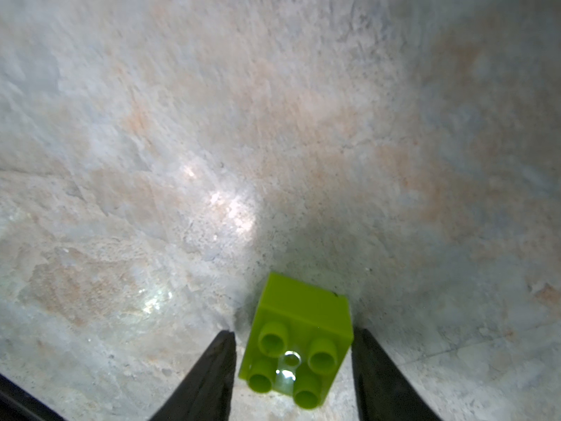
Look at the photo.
The picture puts the spot at pixel <299, 37> at a depth of 0.067 meters.
From where the picture was taken, the spot at pixel <290, 251> is about 0.088 meters away.
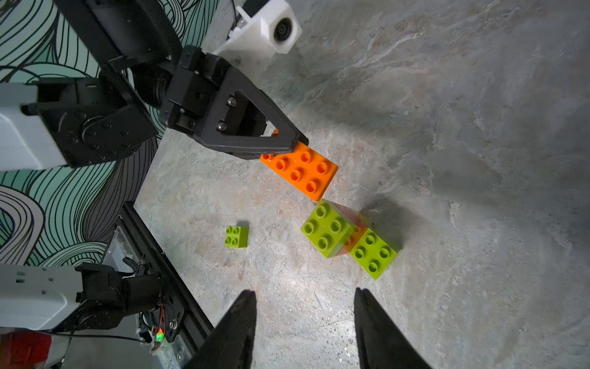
The picture puts the spot at pixel <494, 136> at a depth of 0.210 meters.
From where the picture was taken, the spot at pixel <109, 252> is about 0.580 meters away.
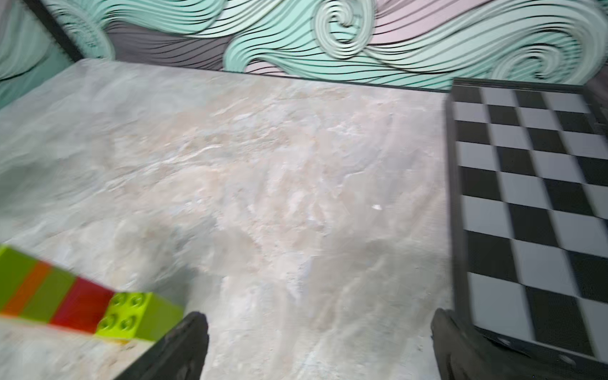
The picture puts the spot at pixel <476, 271> at a depth of 0.199 meters.
From where the picture was taken, the spot at pixel <360, 56> is about 0.462 meters away.
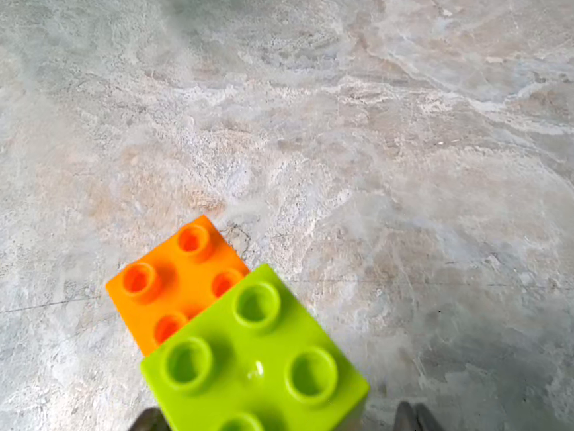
The picture puts the spot at pixel <481, 165> at a depth of 0.254 meters.
From where the picture was taken, the spot at pixel <418, 159> is about 0.262 meters away.
